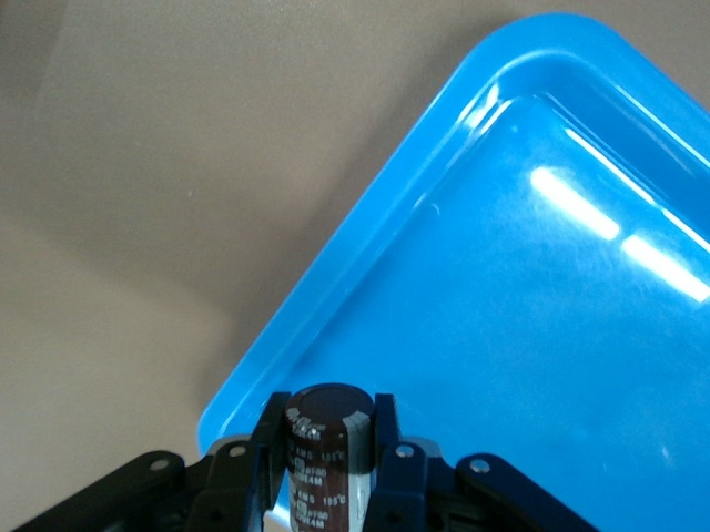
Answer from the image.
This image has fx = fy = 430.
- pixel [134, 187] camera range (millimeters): 209
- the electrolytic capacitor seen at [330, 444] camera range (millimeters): 131
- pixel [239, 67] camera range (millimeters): 186
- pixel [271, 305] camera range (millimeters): 220
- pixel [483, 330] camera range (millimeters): 209
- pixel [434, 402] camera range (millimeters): 225
